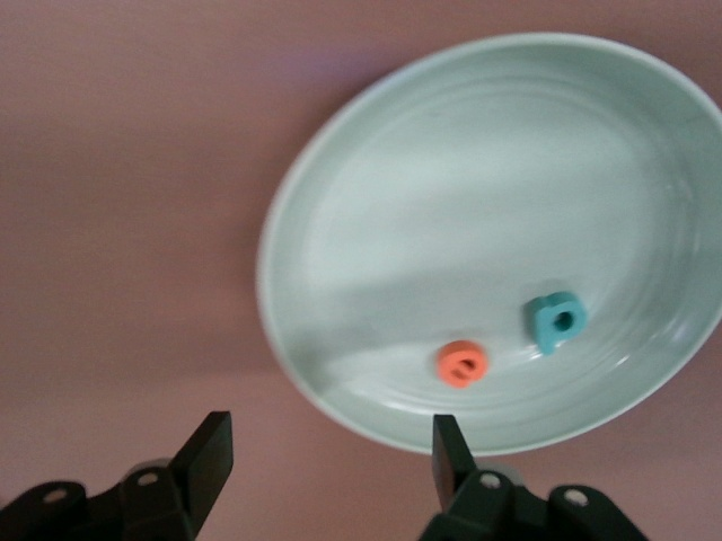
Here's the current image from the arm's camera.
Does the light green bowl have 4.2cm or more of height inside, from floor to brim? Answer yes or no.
No

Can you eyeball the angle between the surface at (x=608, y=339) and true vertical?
Around 71 deg

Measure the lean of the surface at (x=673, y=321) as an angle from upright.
Around 47 deg

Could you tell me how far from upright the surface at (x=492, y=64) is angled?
Around 44 deg

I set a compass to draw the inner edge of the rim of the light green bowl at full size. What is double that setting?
Around 18.9cm

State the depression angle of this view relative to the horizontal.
Around 61 deg

